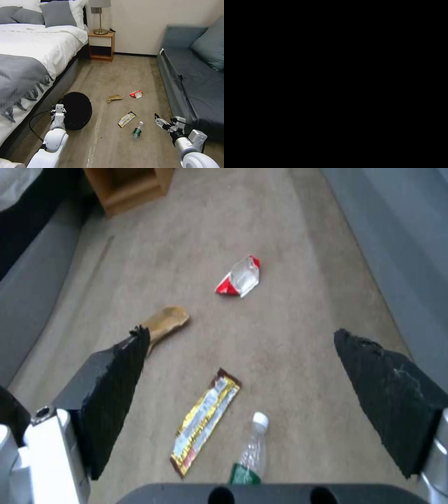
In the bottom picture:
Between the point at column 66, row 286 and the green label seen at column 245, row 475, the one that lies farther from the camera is the point at column 66, row 286.
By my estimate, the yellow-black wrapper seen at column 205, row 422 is 53.1 cm from the camera.
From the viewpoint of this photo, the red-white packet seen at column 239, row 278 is 72.0 cm away.
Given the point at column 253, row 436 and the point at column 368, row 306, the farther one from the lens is the point at column 368, row 306.
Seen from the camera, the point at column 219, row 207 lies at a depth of 106.5 cm.
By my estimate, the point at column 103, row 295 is 96.3 cm from the camera.
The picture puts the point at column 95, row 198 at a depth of 164.0 cm.
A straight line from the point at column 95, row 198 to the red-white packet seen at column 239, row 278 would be 148.3 cm long.
